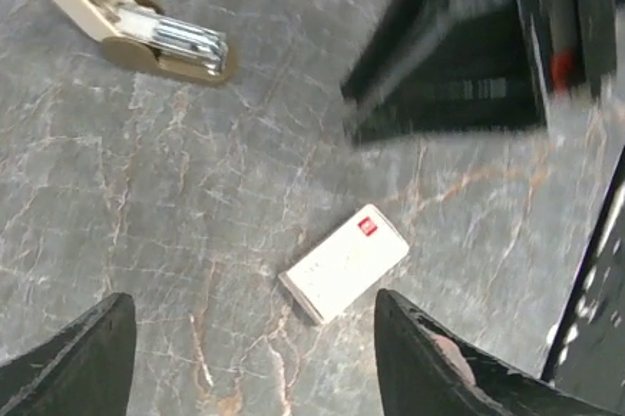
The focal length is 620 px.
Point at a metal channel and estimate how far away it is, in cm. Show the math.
Location: (123, 19)
Opposite edges: (118, 11), (226, 57)
Size in the image = sqrt((226 - 118)^2 + (57 - 11)^2) = 117 px
True size ≈ 5.5 cm
Distance from the camera = focal length * true size / size in the image = 620 * 5.5 / 117 = 29.1 cm
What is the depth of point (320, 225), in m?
0.310
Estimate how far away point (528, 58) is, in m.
0.215
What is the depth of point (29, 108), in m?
0.295
